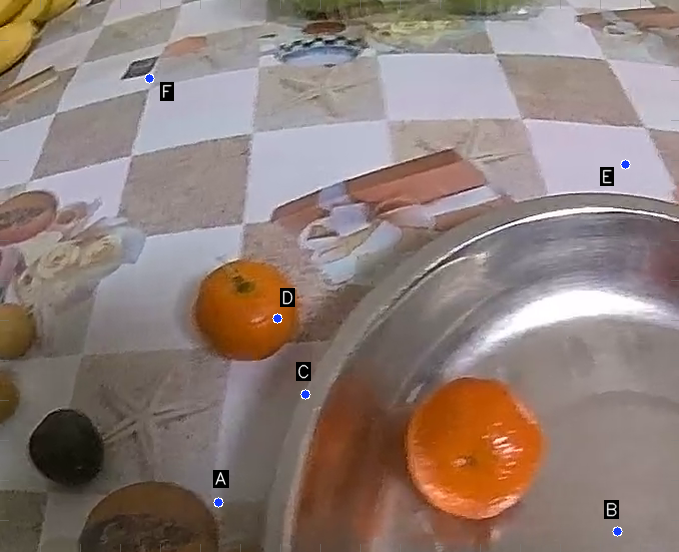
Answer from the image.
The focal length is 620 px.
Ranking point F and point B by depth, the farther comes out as point F.
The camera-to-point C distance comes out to 178 mm.
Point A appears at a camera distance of 193 mm.
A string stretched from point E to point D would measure 182 mm.
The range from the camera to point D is 210 mm.
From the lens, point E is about 266 mm away.
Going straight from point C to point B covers 110 mm.
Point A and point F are 273 mm apart.
